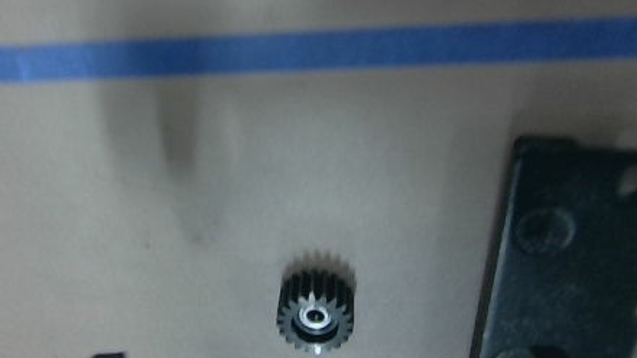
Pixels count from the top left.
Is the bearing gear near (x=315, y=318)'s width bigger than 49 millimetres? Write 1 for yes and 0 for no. 0
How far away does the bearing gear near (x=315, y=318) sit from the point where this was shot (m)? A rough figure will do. 0.19
